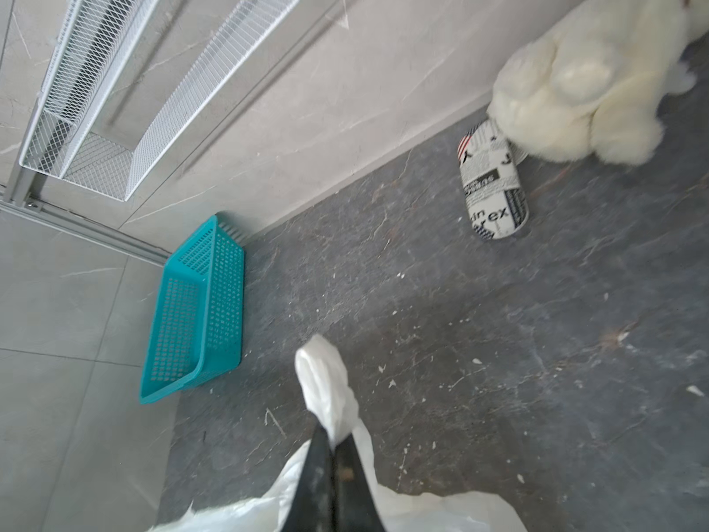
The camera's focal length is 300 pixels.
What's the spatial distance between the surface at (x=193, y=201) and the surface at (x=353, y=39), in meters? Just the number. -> 0.470
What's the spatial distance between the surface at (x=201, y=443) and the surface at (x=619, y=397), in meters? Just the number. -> 0.670
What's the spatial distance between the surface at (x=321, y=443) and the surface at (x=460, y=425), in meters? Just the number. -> 0.313
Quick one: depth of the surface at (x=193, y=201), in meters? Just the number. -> 0.655
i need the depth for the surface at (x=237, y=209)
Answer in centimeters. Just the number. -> 67.8
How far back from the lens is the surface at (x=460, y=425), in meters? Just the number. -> 0.341
